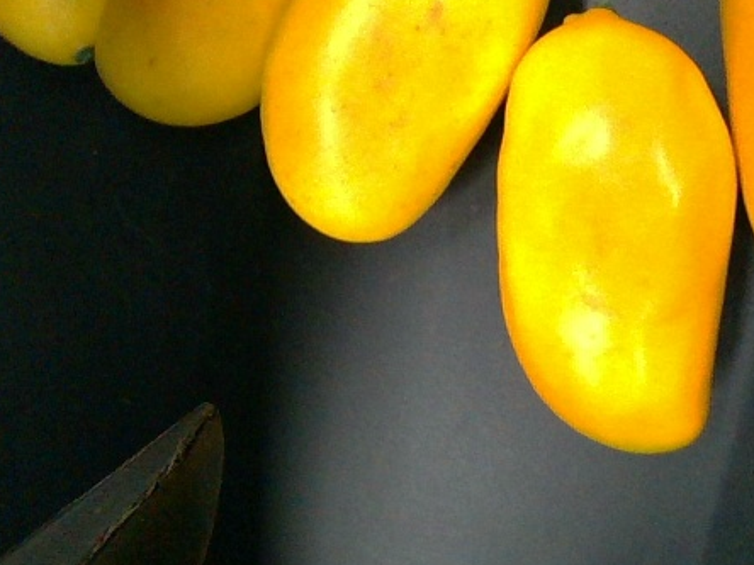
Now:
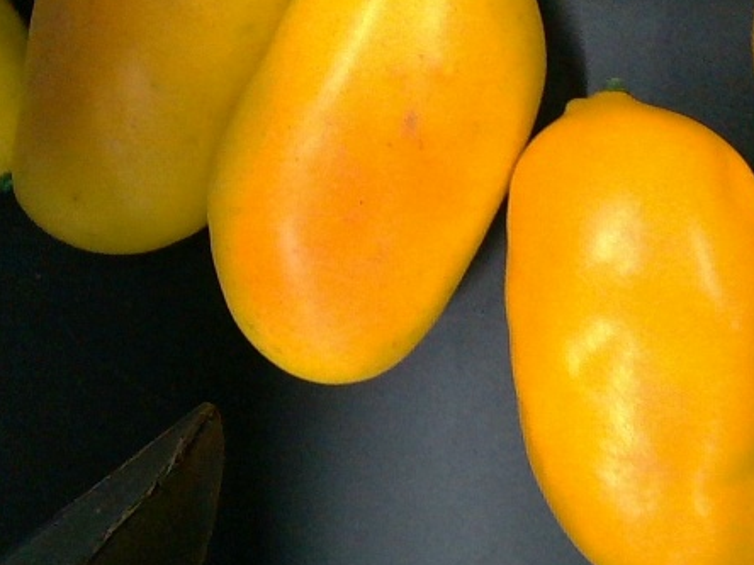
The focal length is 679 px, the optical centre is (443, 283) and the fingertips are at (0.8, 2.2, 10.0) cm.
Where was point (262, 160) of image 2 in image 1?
[312, 34]
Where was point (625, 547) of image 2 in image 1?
[576, 392]
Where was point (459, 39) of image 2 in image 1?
out of view
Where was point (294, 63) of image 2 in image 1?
out of view
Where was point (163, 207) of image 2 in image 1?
[224, 81]
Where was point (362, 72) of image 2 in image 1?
out of view
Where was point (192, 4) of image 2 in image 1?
out of view
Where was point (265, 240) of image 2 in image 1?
[307, 101]
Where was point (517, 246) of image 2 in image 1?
[512, 132]
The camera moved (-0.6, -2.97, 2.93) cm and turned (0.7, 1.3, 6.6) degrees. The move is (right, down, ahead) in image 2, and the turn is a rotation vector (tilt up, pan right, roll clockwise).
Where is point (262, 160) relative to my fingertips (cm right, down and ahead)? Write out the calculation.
In image 1: (312, 34)
Lens distortion: small
Without the rotation = (312, 34) rotated by (-0.7, -1.3, -6.6) degrees = (269, 60)
Parallax in y = 60 - 160 = -100 px
Pixels from centre = 60 - 283 = -223 px
Depth = (focal length · move down - pixels from centre · move ahead) / parallax = (679 · (-2.97) - (-223) · 2.93) / (-100) = (-2016.63 - (-653.39)) / (-100) = -1363.24 / (-100) = 13.6 cm
Right of the camera = (x - centre x) · depth / focal length = (262 - 443) · 13.6 / 679 = -3.6 cm
Down from the camera = (y - centre y) · depth / focal length = (160 - 283) · 13.6 / 679 = -2.5 cm
Offset = (right, down, depth) - fingertips = (-3.6, -2.5, 13.6) - (0.8, 2.2, 10.0) = (-4.4, -4.7, 3.6) cm
Between the fingers? no
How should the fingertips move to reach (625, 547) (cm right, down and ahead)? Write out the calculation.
In image 1: (576, 392)
Lens distortion: small
Without the rotation = (576, 392) rotated by (-0.7, -1.3, -6.6) degrees = (572, 385)
Parallax in y = 385 - 547 = -162 px
Pixels from centre = 385 - 283 = 102 px
Depth = (focal length · move down - pixels from centre · move ahead) / parallax = (679 · (-2.97) - 102 · 2.93) / (-162) = (-2016.63 - 298.86) / (-162) = -2315.49 / (-162) = 14.3 cm
Right of the camera = (x - centre x) · depth / focal length = (625 - 443) · 14.3 / 679 = 3.8 cm
Down from the camera = (y - centre y) · depth / focal length = (547 - 283) · 14.3 / 679 = 5.6 cm
Offset = (right, down, depth) - fingertips = (3.8, 5.6, 14.3) - (0.8, 2.2, 10.0) = (3.0, 3.4, 4.3) cm
Between the fingers? no
